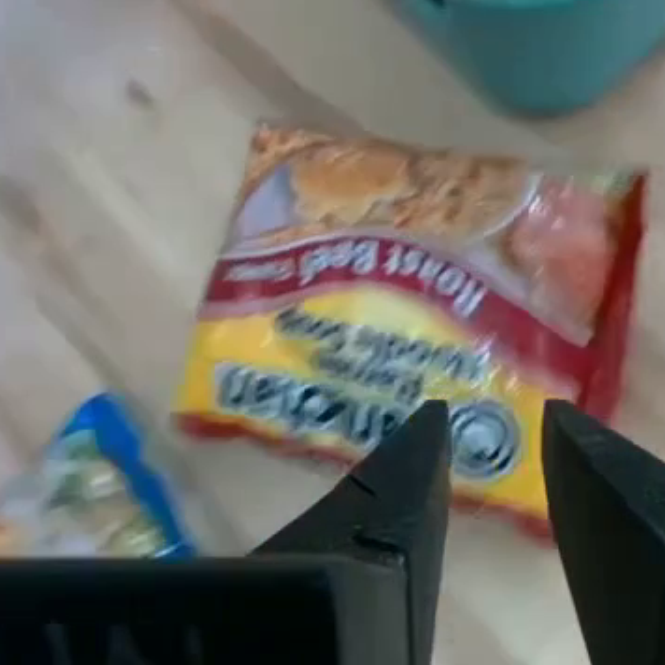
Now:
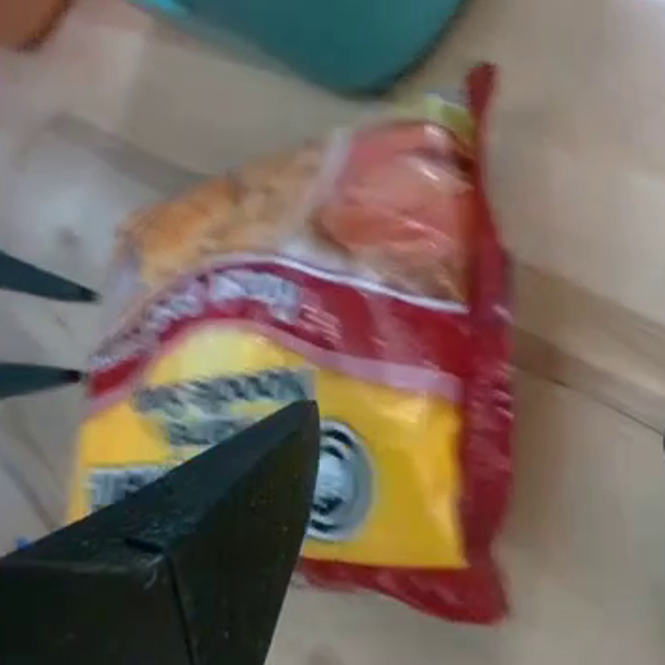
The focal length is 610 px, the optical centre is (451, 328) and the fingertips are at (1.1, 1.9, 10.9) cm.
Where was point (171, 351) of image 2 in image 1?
[333, 293]
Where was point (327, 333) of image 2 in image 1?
[494, 332]
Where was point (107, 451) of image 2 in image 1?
[237, 352]
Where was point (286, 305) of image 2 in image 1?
[466, 300]
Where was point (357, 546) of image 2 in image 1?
[500, 487]
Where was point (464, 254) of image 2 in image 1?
[601, 298]
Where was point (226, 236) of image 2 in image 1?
[405, 215]
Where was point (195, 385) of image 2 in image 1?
[361, 332]
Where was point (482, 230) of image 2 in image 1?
[622, 287]
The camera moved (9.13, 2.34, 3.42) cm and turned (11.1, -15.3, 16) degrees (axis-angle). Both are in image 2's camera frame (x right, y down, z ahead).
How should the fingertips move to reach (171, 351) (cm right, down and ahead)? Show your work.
Same point in image 1: (333, 293)
Lens distortion: small
Corrected for the turn = (333, 293) rotated by (-11.1, 15.3, -16) degrees = (507, 422)
Disparity in x = 507 - 171 = 336 px
Pixels from centre = 507 - 451 = 56 px
Depth = (focal length · move right - pixels from centre · move ahead) / disparity = (610 · 9.13 - 56 · 3.42) / 336 = (5569.3 - 191.52) / 336 = 5377.78 / 336 = 16.0 cm
Right of the camera = (x - centre x) · depth / focal length = (171 - 451) · 16.0 / 610 = -7.3 cm
Down from the camera = (y - centre y) · depth / focal length = (351 - 328) · 16.0 / 610 = 0.6 cm
From the fingertips = (right, down, depth) - fingertips = (-7.3, 0.6, 16.0) - (1.1, 1.9, 10.9) = (-8.4, -1.3, 5.1) cm
Would the fingertips close on that exact spot? no
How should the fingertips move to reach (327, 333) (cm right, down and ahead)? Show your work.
Same point in image 1: (494, 332)
Lens distortion: small
Corrected for the turn = (494, 332) rotated by (-11.1, 15.3, -16) degrees = (682, 418)
Disparity in x = 682 - 327 = 355 px
Pixels from centre = 682 - 451 = 231 px
Depth = (focal length · move right - pixels from centre · move ahead) / disparity = (610 · 9.13 - 231 · 3.42) / 355 = (5569.3 - 790.02) / 355 = 4779.28 / 355 = 13.5 cm
Right of the camera = (x - centre x) · depth / focal length = (327 - 451) · 13.5 / 610 = -2.7 cm
Down from the camera = (y - centre y) · depth / focal length = (333 - 328) · 13.5 / 610 = 0.1 cm
From the fingertips = (right, down, depth) - fingertips = (-2.7, 0.1, 13.5) - (1.1, 1.9, 10.9) = (-3.8, -1.8, 2.6) cm
Would the fingertips close on that exact spot? no
